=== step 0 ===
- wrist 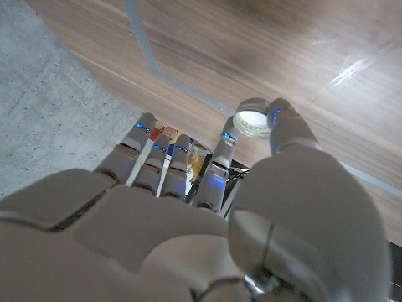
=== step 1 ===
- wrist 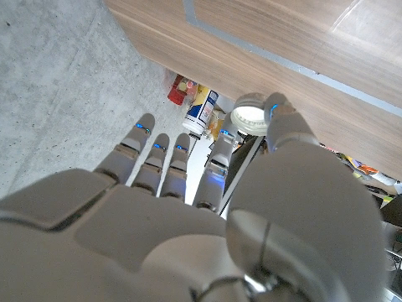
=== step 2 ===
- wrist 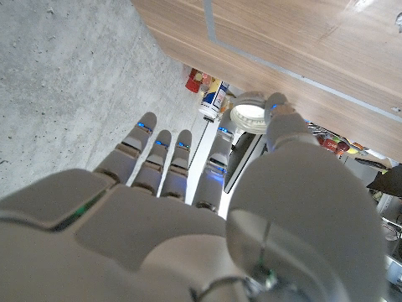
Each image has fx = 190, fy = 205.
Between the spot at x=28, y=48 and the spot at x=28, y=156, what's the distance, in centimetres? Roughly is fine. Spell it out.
Twenty centimetres
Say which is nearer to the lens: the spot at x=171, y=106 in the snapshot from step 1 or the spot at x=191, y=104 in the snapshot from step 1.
The spot at x=191, y=104 in the snapshot from step 1
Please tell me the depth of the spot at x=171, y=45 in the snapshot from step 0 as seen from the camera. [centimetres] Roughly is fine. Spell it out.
Twenty-two centimetres
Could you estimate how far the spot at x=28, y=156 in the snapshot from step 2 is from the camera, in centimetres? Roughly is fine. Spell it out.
Forty centimetres
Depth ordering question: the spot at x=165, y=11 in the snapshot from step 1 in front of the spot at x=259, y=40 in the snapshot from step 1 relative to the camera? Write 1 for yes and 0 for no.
0
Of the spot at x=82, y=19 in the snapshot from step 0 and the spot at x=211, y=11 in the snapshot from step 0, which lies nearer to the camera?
The spot at x=211, y=11 in the snapshot from step 0
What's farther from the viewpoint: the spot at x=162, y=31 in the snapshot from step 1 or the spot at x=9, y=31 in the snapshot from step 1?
The spot at x=162, y=31 in the snapshot from step 1
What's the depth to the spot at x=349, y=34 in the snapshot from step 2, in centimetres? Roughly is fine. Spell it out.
Twenty-six centimetres
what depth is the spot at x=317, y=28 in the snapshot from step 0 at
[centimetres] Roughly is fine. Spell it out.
Twelve centimetres
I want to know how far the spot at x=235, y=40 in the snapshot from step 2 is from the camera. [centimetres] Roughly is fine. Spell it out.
Forty-one centimetres
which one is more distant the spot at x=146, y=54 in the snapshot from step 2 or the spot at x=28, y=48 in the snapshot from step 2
The spot at x=146, y=54 in the snapshot from step 2
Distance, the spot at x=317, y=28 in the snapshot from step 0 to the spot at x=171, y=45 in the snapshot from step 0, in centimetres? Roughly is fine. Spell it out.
Fifteen centimetres
